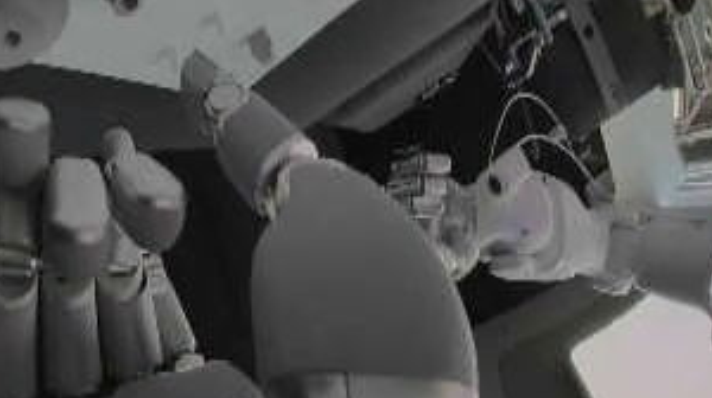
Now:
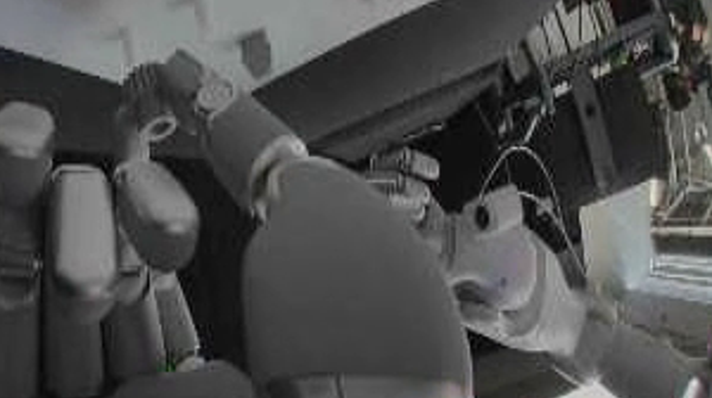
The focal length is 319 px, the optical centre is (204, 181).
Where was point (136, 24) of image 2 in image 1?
[179, 43]
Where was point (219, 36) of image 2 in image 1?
[231, 38]
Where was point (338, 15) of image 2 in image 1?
[318, 4]
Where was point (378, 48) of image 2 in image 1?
[361, 20]
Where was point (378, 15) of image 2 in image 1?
out of view
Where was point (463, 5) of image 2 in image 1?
out of view
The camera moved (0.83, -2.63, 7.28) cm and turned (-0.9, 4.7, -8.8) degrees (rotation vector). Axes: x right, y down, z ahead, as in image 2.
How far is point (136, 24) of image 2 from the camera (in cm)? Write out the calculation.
In image 1: (179, 43)
Lens distortion: too large to triangulate
Depth by eye ≈ 15.3 cm
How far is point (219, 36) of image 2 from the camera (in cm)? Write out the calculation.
In image 1: (231, 38)
Lens distortion: too large to triangulate
Depth by eye ≈ 19.0 cm
